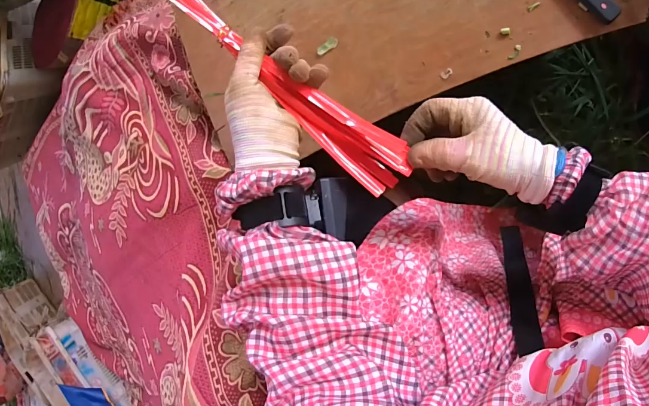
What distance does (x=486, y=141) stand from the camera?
27.0 cm

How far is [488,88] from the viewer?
1.904ft

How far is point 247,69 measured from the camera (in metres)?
0.32

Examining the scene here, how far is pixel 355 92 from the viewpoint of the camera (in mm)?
437

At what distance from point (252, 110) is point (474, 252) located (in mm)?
390

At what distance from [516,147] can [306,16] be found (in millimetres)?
314

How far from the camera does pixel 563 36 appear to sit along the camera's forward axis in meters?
0.32

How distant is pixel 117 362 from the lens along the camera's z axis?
93.4cm

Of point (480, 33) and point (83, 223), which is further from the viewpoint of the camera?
point (83, 223)

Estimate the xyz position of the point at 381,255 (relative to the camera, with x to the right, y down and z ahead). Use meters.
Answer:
(0.060, 0.055, 0.382)

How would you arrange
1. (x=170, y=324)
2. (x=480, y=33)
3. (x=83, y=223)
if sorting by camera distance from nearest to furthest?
1. (x=480, y=33)
2. (x=170, y=324)
3. (x=83, y=223)

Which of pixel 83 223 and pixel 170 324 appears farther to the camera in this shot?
pixel 83 223

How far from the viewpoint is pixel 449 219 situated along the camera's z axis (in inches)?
22.18

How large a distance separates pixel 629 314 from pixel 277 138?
1.278ft

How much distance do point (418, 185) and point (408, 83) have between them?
1.090ft

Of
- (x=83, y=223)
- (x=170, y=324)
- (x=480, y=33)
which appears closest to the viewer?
(x=480, y=33)

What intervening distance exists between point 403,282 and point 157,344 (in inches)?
18.91

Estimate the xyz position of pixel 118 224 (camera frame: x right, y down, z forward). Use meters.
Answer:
(-0.371, 0.030, 0.577)

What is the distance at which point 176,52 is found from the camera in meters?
0.57

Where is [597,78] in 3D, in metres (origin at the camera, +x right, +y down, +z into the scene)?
(0.439, -0.225, 0.461)

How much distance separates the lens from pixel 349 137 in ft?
1.07

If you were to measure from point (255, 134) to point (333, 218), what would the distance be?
0.357 ft
